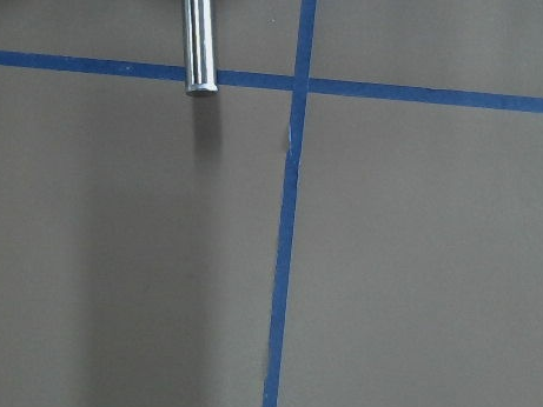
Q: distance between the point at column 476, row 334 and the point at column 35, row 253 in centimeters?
Around 30.8 centimeters, point to point.
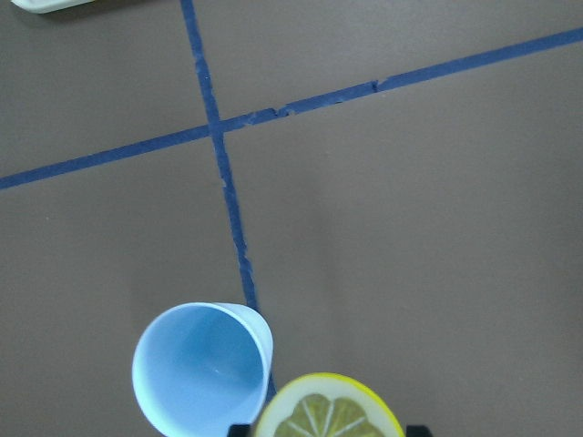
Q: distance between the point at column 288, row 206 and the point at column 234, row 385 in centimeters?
Around 13.4 centimeters, point to point.
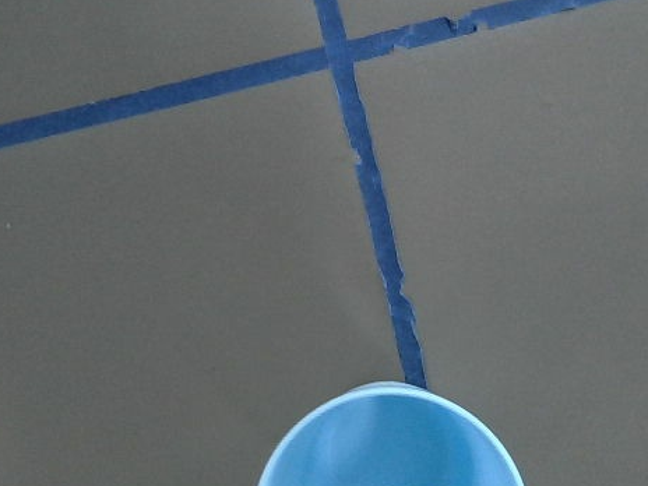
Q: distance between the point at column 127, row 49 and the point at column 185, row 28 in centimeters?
Around 2.6 centimeters, point to point.
